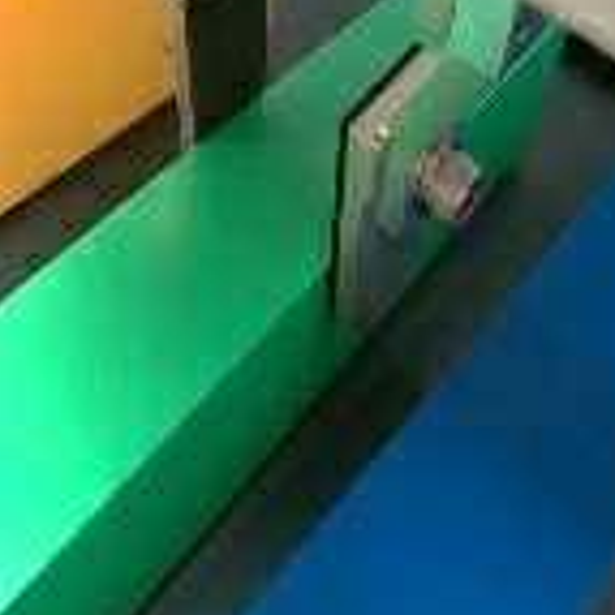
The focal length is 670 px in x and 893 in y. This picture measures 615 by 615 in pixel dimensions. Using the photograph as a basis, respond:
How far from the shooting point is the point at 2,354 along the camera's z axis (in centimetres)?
12.3

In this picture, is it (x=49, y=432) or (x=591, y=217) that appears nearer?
(x=49, y=432)

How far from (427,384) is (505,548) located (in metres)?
0.063

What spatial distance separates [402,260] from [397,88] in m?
0.031

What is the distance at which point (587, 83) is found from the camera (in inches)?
9.66

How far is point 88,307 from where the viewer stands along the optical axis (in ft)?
0.431

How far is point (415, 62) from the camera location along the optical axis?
0.126 m

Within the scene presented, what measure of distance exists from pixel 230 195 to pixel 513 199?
100mm

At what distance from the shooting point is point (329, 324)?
0.157 m

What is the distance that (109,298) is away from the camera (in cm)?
13.3

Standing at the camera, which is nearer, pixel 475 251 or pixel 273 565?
pixel 273 565

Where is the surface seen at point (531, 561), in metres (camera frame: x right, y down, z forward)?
(0.036, 0.031, 0.111)

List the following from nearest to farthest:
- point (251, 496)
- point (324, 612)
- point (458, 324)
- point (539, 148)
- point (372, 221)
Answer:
1. point (324, 612)
2. point (372, 221)
3. point (251, 496)
4. point (458, 324)
5. point (539, 148)

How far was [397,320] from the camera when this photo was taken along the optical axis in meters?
0.182

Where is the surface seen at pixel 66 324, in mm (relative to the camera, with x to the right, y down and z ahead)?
(-47, 3, 128)

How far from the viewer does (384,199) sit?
0.125 m

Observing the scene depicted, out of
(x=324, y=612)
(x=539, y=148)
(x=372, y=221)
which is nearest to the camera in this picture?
(x=324, y=612)

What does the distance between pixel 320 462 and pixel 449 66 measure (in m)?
0.073

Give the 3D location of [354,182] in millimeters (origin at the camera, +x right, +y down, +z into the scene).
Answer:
(8, -17, 124)

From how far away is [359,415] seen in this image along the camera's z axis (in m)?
0.166

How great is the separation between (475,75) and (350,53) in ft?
0.229

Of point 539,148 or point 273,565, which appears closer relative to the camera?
point 273,565

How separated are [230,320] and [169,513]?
3.2 centimetres
